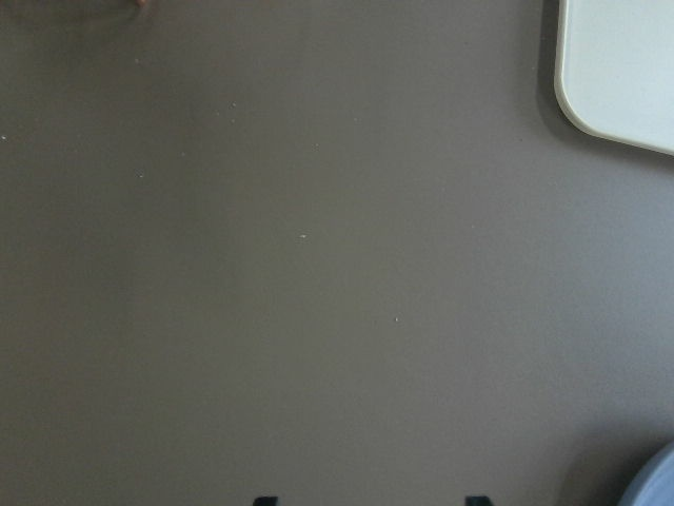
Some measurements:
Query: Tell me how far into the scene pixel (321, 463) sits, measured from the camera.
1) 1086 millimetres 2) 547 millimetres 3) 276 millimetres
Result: 3
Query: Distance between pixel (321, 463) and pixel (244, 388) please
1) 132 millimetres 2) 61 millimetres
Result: 2
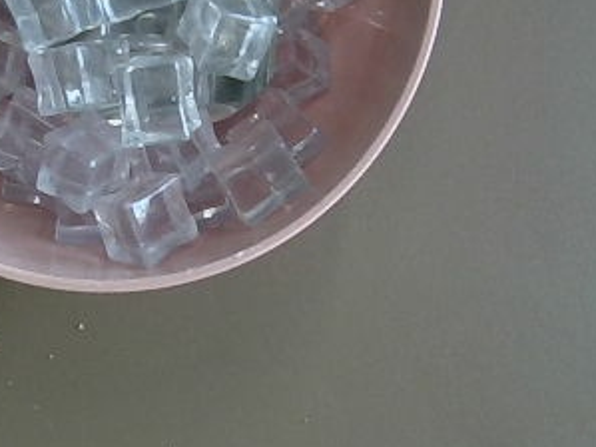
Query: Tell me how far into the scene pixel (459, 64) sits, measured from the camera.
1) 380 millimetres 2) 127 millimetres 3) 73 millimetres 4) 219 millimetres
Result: 1
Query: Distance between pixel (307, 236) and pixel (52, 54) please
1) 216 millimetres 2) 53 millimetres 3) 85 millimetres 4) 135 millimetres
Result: 4
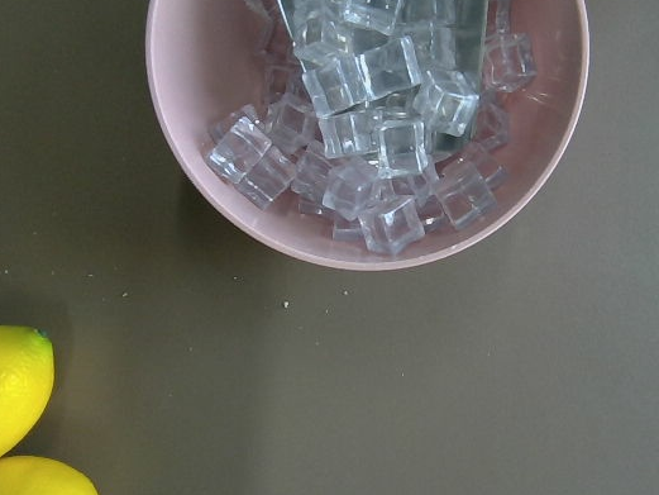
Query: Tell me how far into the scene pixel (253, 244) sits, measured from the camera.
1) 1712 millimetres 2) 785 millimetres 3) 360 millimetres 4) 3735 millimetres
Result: 3
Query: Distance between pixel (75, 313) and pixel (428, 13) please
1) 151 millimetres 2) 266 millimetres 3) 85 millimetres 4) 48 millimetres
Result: 2
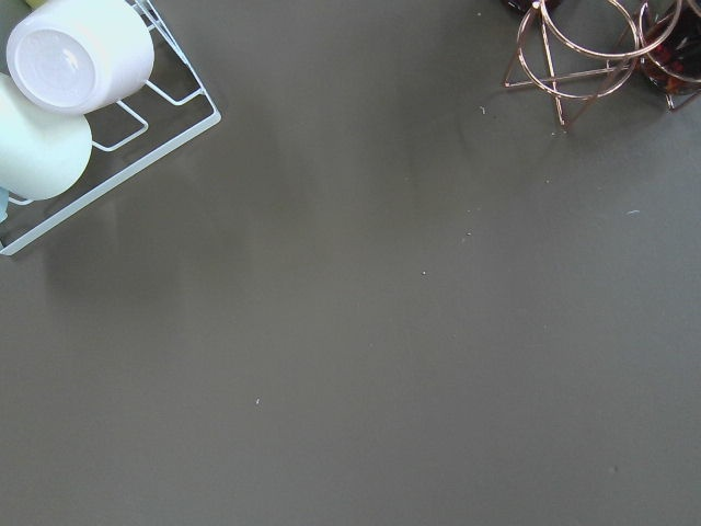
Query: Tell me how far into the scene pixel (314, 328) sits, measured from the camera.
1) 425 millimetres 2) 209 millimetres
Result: 1
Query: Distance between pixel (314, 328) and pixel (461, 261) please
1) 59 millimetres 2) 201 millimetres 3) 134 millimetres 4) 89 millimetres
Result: 3
